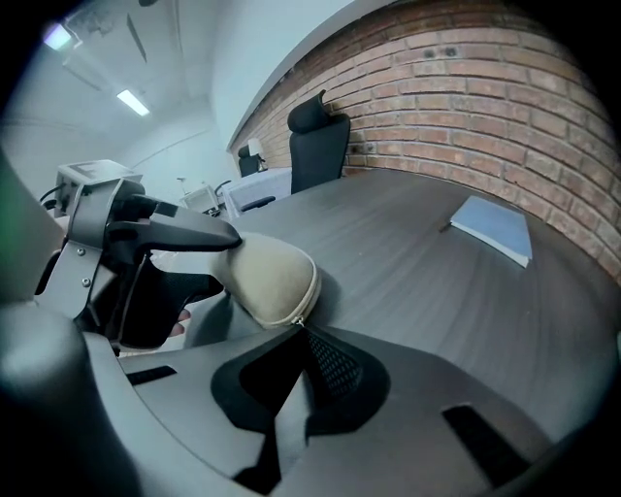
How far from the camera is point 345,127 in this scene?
457mm

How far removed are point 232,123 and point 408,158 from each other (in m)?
2.36

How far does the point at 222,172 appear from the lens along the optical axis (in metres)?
3.00

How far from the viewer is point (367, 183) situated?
388 mm

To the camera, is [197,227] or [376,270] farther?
[376,270]

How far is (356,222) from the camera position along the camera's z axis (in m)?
0.23

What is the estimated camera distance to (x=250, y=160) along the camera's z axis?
1.60 metres

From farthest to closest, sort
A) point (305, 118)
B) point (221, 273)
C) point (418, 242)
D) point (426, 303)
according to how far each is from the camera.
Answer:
point (305, 118)
point (418, 242)
point (221, 273)
point (426, 303)

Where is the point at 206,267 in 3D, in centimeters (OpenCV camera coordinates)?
(-17.4, 2.6, 22.3)

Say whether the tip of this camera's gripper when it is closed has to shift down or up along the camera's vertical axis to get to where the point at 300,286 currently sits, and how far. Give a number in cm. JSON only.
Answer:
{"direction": "up", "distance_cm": 2.3}

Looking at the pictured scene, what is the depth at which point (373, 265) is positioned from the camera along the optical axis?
0.16m

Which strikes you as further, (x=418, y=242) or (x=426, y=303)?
(x=418, y=242)

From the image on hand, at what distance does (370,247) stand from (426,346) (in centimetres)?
12.7

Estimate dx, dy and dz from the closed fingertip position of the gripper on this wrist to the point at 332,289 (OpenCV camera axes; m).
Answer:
(0.033, -0.015, 0.037)

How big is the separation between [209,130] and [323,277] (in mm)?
4326

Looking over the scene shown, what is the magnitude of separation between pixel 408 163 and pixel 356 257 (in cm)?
53.2

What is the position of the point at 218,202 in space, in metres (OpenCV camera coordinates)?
(-2.127, -1.212, 3.121)

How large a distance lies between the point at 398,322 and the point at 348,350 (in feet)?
0.21

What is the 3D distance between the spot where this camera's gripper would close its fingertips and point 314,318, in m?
0.02

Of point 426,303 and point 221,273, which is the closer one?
point 426,303

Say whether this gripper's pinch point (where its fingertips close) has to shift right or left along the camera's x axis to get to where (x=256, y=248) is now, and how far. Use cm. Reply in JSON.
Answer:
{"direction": "left", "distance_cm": 4.0}

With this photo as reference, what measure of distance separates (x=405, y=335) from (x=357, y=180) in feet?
1.56

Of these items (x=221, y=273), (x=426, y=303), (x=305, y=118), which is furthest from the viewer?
(x=305, y=118)

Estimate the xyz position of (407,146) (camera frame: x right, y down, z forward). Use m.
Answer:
(0.363, -0.386, 0.399)

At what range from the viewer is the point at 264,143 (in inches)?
52.43

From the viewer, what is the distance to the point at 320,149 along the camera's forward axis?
0.61 m

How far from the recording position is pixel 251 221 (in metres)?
0.33
